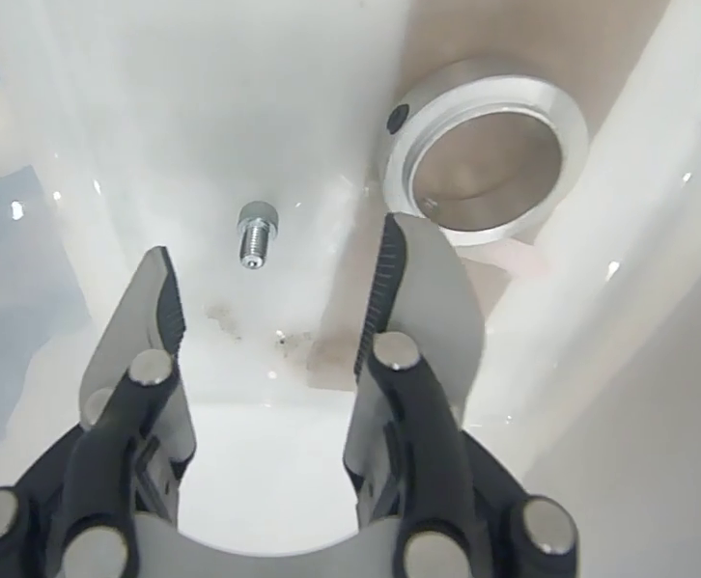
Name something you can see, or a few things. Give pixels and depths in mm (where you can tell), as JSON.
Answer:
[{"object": "metal ring", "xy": [487, 151]}, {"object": "bolt", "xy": [254, 229], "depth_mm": 136}]

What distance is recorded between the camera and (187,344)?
18.9 centimetres

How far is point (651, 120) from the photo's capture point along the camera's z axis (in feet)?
0.444

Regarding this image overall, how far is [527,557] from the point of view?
7.2 cm

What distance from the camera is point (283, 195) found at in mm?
138

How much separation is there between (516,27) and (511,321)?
0.376ft

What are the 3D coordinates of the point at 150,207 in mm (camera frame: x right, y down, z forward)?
(-60, -25, 134)

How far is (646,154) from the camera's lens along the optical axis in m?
0.144

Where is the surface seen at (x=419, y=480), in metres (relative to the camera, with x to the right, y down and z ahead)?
(0.010, 0.028, 0.073)

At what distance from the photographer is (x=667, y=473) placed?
19.4 cm

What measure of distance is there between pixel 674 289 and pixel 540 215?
0.087m

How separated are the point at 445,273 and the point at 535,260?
0.264 ft

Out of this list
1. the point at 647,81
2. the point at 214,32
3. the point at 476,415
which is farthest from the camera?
the point at 476,415

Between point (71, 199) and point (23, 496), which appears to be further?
point (71, 199)

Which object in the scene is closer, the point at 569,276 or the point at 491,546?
the point at 491,546

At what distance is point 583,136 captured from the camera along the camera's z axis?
12.0 cm

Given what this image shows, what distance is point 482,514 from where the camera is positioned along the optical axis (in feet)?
0.258

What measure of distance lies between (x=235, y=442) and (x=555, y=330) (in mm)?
169
